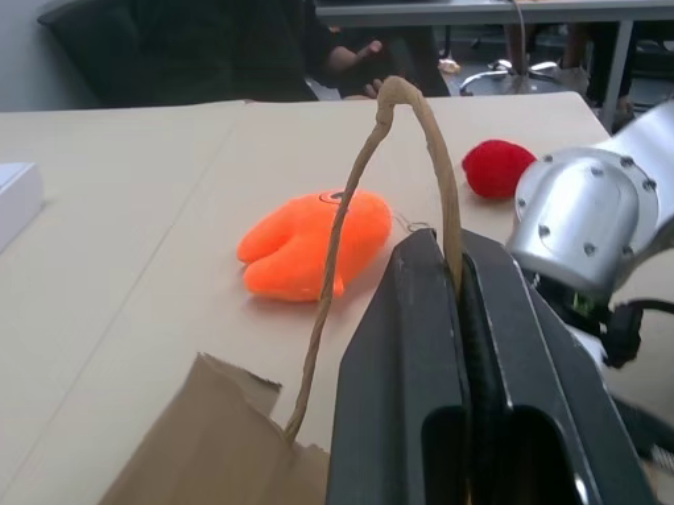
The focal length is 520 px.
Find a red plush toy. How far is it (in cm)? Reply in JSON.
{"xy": [496, 164], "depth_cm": 47.5}
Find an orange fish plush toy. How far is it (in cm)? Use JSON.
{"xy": [285, 249], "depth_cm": 39.2}
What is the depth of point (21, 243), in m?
0.469
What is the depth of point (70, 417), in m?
0.314
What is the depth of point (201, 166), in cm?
58.7
